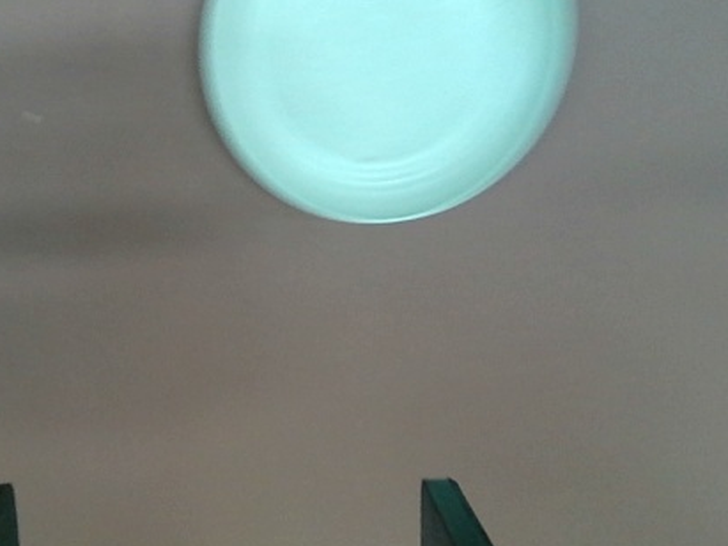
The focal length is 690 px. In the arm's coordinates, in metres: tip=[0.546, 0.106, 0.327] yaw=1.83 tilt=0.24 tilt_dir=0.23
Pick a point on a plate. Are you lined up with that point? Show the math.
Plate: pixel (388, 18)
Spot straight below the gripper: (246, 167)
Gap right in the picture ≈ 0.092 m
Gap up in the picture ≈ 0.094 m
Picture right, in the arm's axes = (cos(yaw), sin(yaw)) = (cos(1.83), sin(1.83)) = (-0.256, 0.967)
Picture up, in the arm's axes = (-sin(yaw), cos(yaw)) = (-0.967, -0.256)
Move = gap right · picture right + gap up · picture up = 0.092 · (-0.256, 0.967) + 0.094 · (-0.967, -0.256) = (-0.114, 0.065) m
Target = tip + move = (0.546, 0.106) + (-0.114, 0.065) = (0.432, 0.171) m
Distance to move = √((-0.114)² + 0.065²) = 0.131 m
Lined up (within 0.02 m)? 0.131 ≥ 0.02, so no
